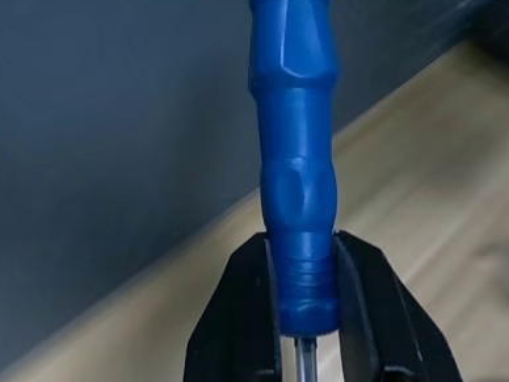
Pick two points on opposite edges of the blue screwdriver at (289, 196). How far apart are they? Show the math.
Physical span: about 1.8 cm
Endpoints: (261, 196), (336, 196)
Apparent span = 336 - 261 = 75 px
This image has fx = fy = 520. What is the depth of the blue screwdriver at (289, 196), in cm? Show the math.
Depth = focal length * physical span / apparent span = 520 * 1.8 / 75 = 12.5 cm
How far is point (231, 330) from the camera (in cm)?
9.4
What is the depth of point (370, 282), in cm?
10.7
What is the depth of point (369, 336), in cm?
9.2
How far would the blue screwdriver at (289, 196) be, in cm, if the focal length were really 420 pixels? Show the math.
Depth = focal length * physical span / apparent span = 420 * 1.8 / 75 = 10.1 cm
